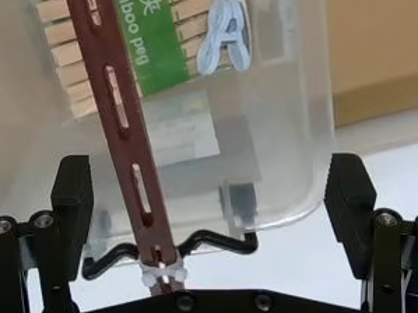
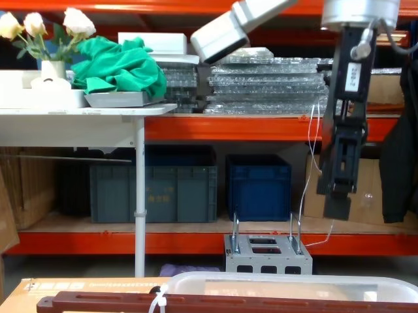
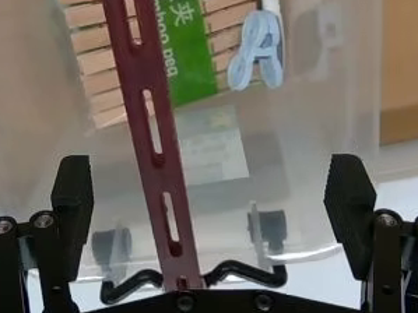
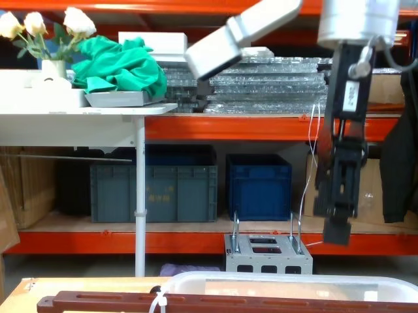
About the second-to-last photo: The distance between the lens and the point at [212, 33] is 13.8 inches.
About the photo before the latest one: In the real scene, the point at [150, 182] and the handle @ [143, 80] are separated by 1.7 inches, point to point.
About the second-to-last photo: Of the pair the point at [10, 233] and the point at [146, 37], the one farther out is the point at [146, 37].
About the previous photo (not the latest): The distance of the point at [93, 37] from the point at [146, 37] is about 5.8 inches.
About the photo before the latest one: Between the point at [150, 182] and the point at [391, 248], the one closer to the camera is the point at [391, 248].
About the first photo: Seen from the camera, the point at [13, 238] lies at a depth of 5.9 inches.
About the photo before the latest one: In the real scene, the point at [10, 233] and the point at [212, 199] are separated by 6.8 inches, point to point.
